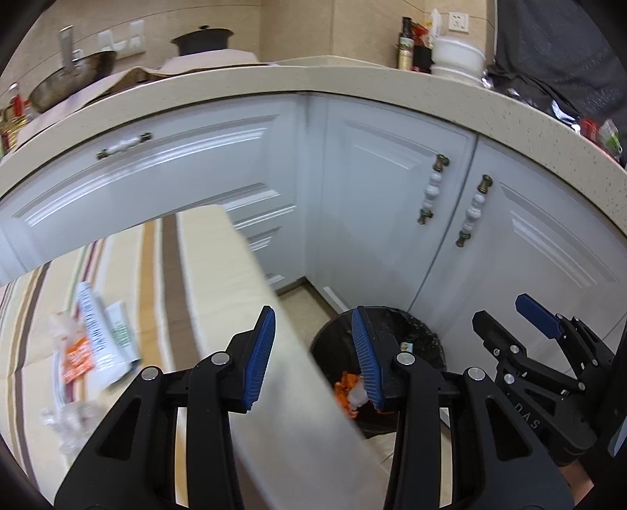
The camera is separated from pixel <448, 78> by 49 cm.
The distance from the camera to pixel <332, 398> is 16 cm.
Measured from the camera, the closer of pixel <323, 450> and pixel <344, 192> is pixel <323, 450>.
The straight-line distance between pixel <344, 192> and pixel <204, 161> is 32 cm.
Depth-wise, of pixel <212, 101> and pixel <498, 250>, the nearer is pixel <498, 250>.
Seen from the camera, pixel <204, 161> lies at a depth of 45 cm.
